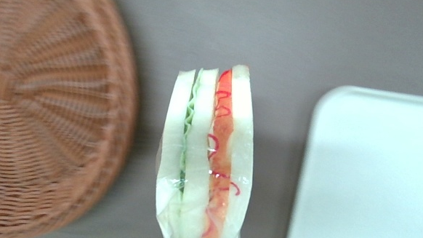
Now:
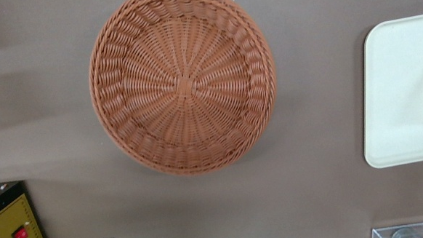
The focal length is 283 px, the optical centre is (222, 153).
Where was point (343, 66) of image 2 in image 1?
[277, 138]
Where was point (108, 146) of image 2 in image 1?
out of view
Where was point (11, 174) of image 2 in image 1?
out of view
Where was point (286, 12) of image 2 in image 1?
[205, 20]
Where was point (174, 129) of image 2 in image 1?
out of view
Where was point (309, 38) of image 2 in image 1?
hidden
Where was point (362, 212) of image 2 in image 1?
out of view
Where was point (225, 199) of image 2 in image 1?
out of view
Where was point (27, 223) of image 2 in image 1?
out of view
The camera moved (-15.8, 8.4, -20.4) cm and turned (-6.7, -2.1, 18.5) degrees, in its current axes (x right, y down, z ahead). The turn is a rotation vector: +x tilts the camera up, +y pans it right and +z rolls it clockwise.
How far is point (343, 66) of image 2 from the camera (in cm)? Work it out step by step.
In image 1: (277, 138)
Lens distortion: small
With the camera's turn undone = (277, 138) rotated by (6.7, 2.1, -18.5) degrees = (275, 86)
Shift in x = 275 - 343 = -68 px
Pixels from centre = 275 - 222 = 53 px
Depth = (focal length × move right - pixels from centre × move ahead) / shift = (283 × (-15.8) - 53 × (-20.4)) / (-68) = (-4471.4 - (-1081.2)) / (-68) = -3390.2 / (-68) = 49.9 cm
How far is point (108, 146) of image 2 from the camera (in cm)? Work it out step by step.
In image 1: out of view, so can't triangulate
Depth by eye ≈ 52.9 cm
